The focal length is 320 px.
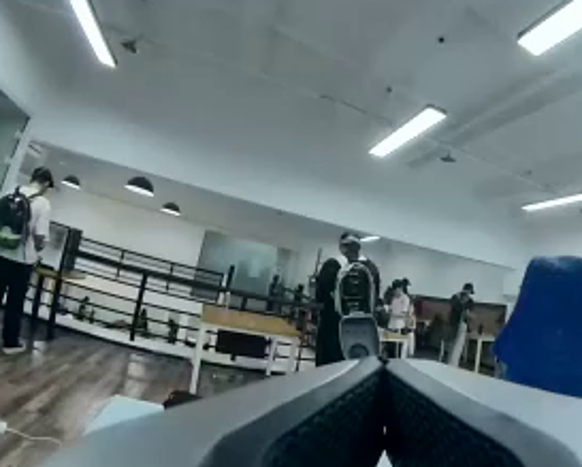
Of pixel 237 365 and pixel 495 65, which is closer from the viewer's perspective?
pixel 495 65

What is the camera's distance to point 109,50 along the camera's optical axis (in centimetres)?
261.4

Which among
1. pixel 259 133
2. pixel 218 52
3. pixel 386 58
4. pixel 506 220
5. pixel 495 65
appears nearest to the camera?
pixel 495 65

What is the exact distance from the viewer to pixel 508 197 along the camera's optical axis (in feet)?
14.981

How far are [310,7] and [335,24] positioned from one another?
0.978ft

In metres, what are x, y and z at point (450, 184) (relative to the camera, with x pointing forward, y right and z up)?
(4.862, 2.647, 0.808)

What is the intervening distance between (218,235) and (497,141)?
16.798 feet

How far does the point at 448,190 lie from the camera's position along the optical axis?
4904 millimetres

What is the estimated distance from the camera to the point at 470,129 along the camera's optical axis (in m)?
3.339

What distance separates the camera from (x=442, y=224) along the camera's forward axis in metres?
4.858

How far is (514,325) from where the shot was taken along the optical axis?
156 millimetres

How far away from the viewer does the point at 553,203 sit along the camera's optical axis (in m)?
3.403

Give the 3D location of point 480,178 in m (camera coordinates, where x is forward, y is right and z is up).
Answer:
(4.329, 2.908, 0.841)

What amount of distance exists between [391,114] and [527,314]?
4.061m

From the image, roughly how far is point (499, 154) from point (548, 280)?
4427mm

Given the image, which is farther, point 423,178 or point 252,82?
point 423,178

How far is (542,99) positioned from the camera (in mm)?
2411

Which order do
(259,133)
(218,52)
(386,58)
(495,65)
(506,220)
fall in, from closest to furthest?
1. (495,65)
2. (386,58)
3. (218,52)
4. (259,133)
5. (506,220)

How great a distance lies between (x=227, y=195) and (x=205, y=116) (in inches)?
43.39

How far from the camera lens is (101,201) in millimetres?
6502

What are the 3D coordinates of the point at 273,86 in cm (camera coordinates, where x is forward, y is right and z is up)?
(396.3, -27.8, 188.2)

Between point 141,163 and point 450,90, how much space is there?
3.834 metres
